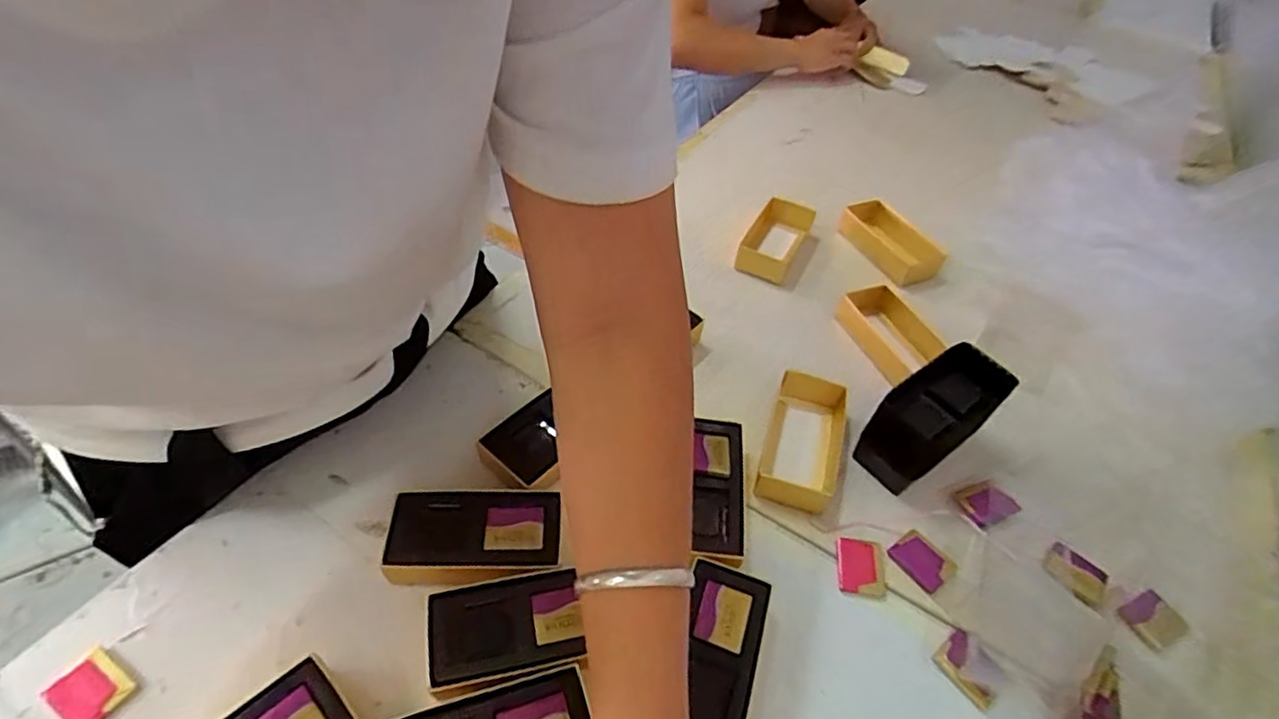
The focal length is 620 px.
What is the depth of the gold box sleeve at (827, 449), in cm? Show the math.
Edge pixels: (823, 378), (788, 507)
Real size ~ 11.0 cm
Size in the image = sqrt((823 - 788)**2 + (507 - 378)**2) = 134 px
Depth = focal length * real size / size in the image = 620 * 11.0 / 134 = 50.9 cm
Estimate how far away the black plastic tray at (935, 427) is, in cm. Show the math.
Edge pixels: (865, 469), (993, 359)
Real size ~ 13.6 cm
Size in the image = sqrt((993 - 865)**2 + (469 - 359)**2) = 169 px
Depth = focal length * real size / size in the image = 620 * 13.6 / 169 = 49.9 cm
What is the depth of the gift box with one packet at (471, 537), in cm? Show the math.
Edge pixels: (385, 538), (561, 536)
Real size ~ 12.1 cm
Size in the image = sqrt((561 - 385)**2 + (538 - 536)**2) = 176 px
Depth = focal length * real size / size in the image = 620 * 12.1 / 176 = 42.6 cm
